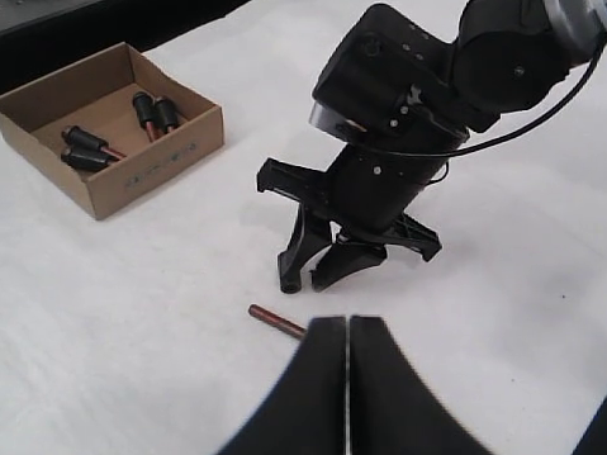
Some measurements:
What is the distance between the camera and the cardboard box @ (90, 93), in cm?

66.0 cm.

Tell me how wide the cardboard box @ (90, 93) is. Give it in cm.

15.6 cm.

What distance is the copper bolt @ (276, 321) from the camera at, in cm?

50.2 cm.

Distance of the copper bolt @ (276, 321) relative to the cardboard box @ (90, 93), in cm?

33.6 cm.

